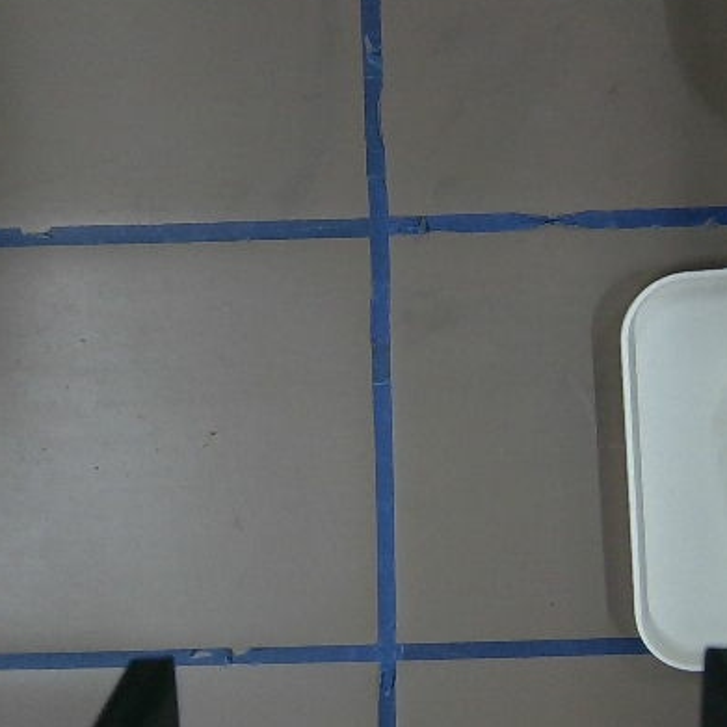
[request] How far is the plate at (724, 577) laterally from where the fingertips are? No need to be exact.
[reply] 0.18 m right to line up with the plate at (724, 577).
[request] What's the z-distance of the plate at (724, 577) from the camera? No need to be exact.
[reply] Looks like 0.48 m.
